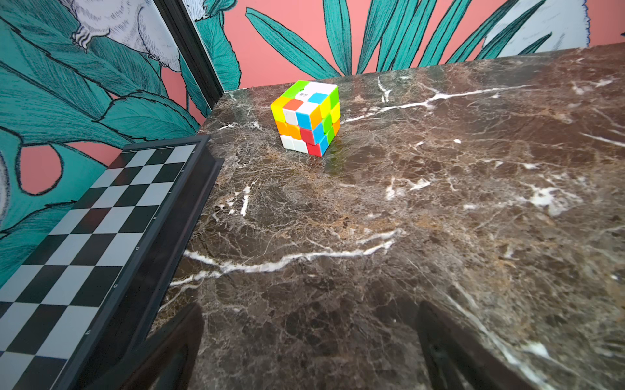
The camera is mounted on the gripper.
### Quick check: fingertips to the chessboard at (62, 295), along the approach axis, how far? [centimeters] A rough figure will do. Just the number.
5

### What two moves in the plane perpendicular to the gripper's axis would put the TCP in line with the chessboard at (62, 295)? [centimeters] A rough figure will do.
left by 18, down by 5

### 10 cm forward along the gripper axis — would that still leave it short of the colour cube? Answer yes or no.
Yes.

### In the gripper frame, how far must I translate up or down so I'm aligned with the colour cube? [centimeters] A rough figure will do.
up by 6

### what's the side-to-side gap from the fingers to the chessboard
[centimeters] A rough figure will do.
left by 18

